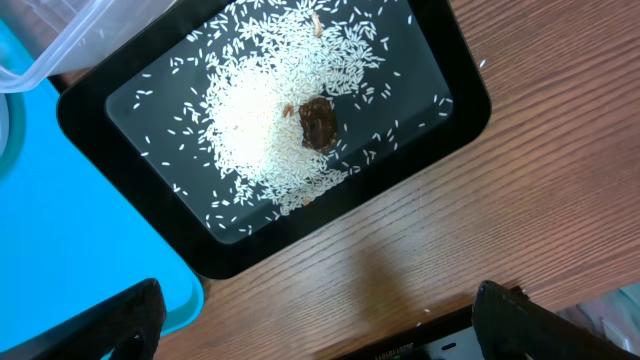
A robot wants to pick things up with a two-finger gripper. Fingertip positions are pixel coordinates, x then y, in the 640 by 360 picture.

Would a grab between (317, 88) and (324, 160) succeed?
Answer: Yes

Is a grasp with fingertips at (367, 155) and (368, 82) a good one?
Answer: No

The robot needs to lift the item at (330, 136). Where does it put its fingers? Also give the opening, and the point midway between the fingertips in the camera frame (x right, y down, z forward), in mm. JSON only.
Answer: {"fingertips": [[275, 136], [359, 116]], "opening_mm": 71, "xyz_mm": [0, -43, 268]}

